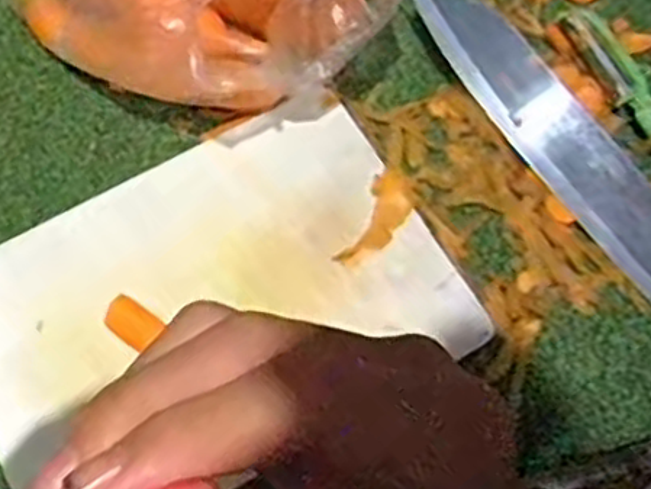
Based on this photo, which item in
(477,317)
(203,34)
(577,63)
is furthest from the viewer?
(577,63)

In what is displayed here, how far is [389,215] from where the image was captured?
1.370ft

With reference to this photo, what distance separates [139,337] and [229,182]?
86mm

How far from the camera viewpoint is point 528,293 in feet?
1.358

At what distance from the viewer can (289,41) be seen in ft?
1.252

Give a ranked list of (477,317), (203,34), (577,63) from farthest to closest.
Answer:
1. (577,63)
2. (477,317)
3. (203,34)

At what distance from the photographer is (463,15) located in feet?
1.444

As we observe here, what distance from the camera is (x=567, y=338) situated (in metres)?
0.411

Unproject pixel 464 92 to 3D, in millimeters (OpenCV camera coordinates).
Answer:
(67, -74, 444)

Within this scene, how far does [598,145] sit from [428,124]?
7.9cm

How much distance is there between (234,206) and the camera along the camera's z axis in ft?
1.370

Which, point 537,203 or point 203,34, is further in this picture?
point 537,203

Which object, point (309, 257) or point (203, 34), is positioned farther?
point (309, 257)

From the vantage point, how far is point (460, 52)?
0.439 metres

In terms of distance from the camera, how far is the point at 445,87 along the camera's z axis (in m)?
0.452

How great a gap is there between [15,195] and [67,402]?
0.362 ft

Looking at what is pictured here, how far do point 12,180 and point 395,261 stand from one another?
7.44 inches

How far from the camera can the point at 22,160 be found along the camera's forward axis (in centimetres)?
43.5

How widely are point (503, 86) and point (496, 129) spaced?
21 millimetres

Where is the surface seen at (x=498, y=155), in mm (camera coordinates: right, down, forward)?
(81, -42, 437)

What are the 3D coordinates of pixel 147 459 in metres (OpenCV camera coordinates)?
(-0.030, 0.035, 0.149)

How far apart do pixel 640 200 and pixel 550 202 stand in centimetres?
4.1
